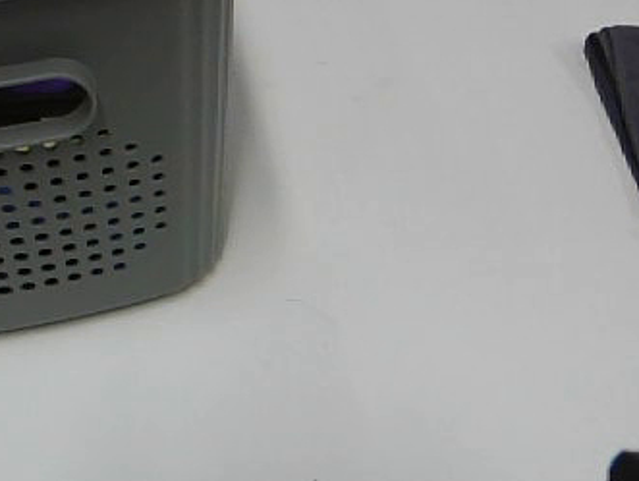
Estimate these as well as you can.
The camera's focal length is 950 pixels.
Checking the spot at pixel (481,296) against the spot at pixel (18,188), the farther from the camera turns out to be the spot at pixel (481,296).
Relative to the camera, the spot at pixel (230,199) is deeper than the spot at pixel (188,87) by 6 inches.
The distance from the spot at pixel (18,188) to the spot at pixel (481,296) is 9 inches.
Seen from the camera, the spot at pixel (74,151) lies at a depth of 14 inches.
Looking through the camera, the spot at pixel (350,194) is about 20 inches away.
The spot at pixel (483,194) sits 20 inches from the camera.
